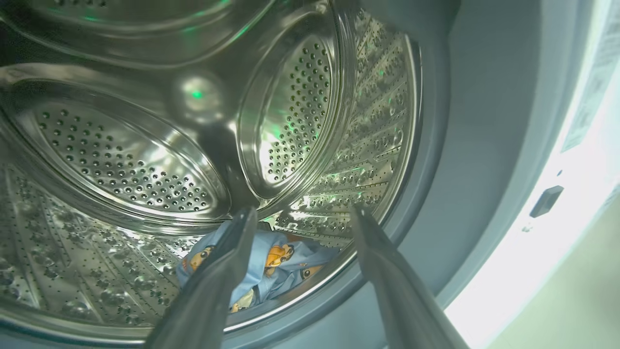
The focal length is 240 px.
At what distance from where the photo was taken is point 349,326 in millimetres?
191

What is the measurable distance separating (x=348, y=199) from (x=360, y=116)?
0.149 meters

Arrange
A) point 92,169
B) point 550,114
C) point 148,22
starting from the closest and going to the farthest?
point 550,114
point 148,22
point 92,169

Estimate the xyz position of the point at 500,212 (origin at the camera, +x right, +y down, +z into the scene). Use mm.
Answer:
(100, 23, 120)

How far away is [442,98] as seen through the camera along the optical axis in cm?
13.2

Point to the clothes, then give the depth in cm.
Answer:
[276,271], 27.7 cm

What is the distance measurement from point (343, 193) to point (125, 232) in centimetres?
38.4

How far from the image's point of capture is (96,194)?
0.392m

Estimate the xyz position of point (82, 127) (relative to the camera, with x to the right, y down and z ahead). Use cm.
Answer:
(-33.8, -6.0, 33.8)

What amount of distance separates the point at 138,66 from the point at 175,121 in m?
0.087

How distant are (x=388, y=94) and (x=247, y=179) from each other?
29.9cm

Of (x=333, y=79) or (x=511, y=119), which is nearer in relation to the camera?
(x=511, y=119)

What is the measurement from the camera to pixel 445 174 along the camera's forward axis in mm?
148

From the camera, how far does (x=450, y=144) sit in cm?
13.9

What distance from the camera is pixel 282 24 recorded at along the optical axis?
13.91 inches

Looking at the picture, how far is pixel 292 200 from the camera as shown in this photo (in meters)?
0.515

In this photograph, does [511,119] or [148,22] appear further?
[148,22]

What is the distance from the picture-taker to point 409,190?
191 mm
